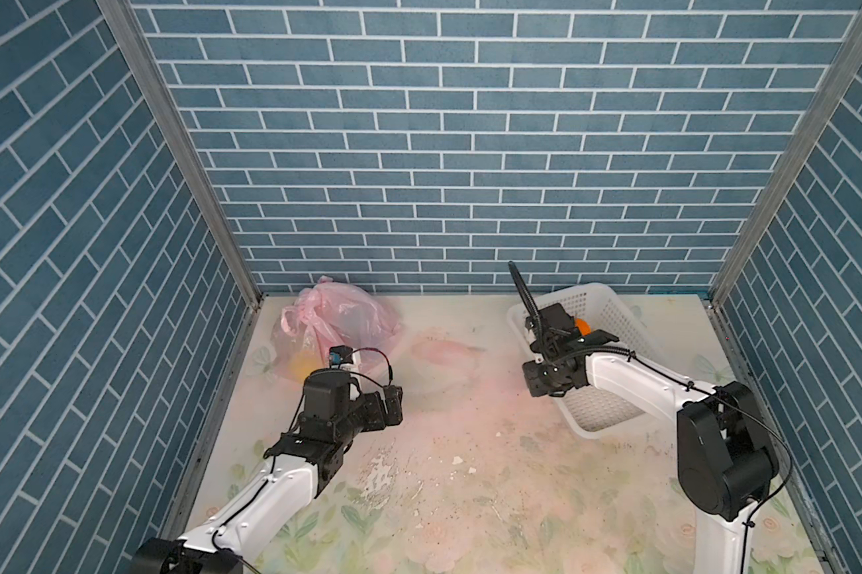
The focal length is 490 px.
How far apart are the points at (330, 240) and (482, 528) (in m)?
0.722
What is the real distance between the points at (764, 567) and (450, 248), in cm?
88.8
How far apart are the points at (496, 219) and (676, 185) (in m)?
0.388
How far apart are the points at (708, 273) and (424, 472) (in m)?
0.869
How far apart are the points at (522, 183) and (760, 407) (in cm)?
73.0
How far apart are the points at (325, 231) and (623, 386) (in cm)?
78.6
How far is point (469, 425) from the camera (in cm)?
100.8
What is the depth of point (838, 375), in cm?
87.8
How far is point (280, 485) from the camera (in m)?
0.557
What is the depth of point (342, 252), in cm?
118.1
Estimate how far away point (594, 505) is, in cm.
89.8
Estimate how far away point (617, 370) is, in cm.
65.5
